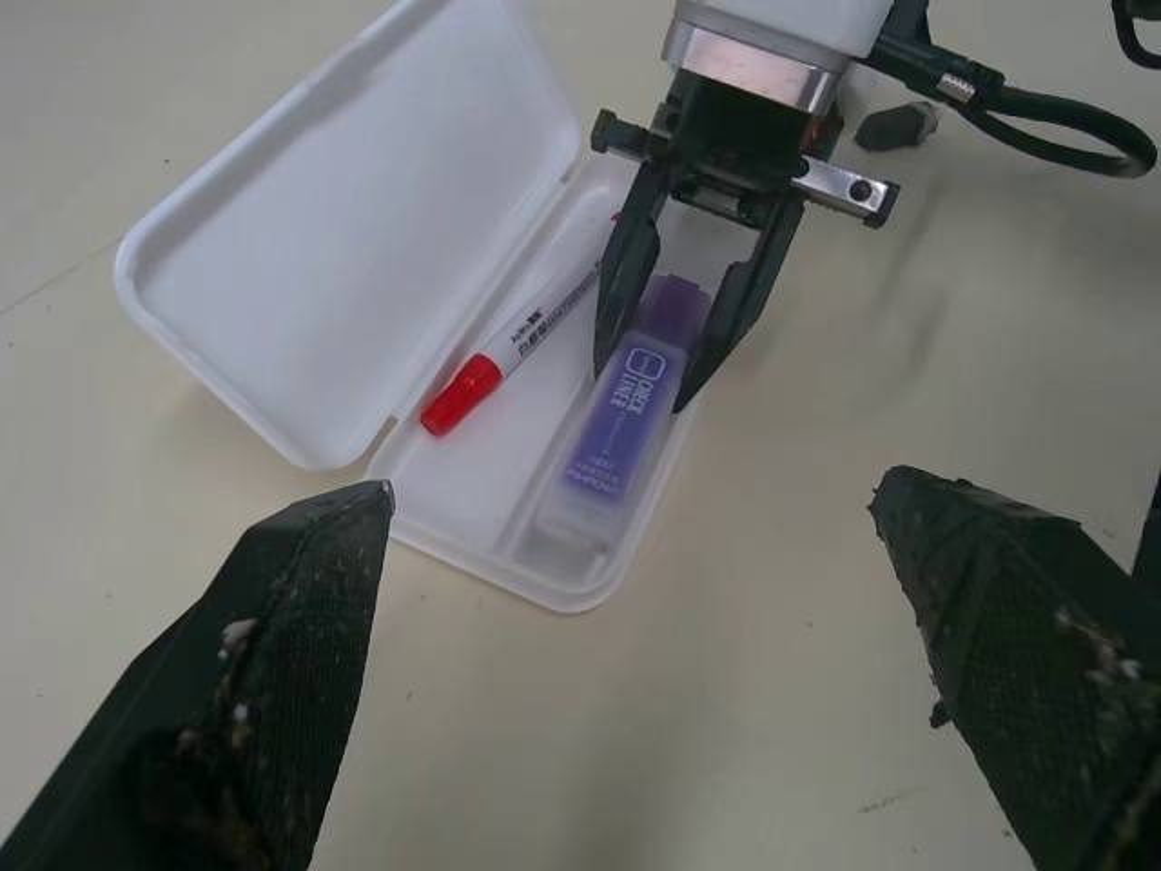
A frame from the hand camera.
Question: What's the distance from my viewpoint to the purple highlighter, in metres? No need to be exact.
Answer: about 0.23 m

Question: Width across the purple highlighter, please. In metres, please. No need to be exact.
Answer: about 0.03 m

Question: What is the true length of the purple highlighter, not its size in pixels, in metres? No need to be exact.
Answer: about 0.10 m

